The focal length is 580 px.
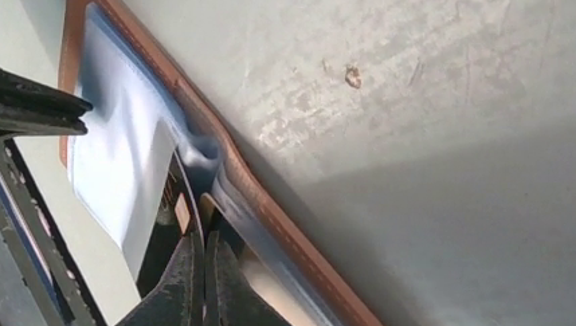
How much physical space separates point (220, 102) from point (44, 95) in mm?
67

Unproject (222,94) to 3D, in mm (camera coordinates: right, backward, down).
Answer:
(-17, -149, -18)

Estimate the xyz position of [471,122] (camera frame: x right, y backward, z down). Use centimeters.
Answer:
(3.0, -10.1, -0.7)

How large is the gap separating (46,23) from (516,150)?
181 mm

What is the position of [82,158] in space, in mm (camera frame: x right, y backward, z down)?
(-81, -220, -2)

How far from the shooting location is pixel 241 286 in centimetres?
10.5

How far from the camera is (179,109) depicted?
0.159 metres

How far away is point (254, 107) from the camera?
0.141 meters

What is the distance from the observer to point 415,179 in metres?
0.114

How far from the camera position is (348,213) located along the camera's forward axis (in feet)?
0.433

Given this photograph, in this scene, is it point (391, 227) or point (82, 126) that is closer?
point (391, 227)

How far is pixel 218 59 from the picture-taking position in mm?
144

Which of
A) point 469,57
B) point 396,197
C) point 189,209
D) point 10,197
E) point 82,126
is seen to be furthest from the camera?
point 10,197

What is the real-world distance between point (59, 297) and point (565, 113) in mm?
341

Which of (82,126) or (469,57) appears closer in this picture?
(469,57)

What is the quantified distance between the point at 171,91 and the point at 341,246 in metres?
0.064

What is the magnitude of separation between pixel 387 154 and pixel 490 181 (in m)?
0.021

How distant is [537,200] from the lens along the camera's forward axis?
98mm

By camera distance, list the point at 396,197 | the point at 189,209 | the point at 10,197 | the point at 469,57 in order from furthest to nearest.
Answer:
the point at 10,197 → the point at 189,209 → the point at 396,197 → the point at 469,57

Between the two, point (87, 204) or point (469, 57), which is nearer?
point (469, 57)

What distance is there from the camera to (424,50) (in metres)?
0.102

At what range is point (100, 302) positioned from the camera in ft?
1.012

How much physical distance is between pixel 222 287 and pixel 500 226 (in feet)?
0.163
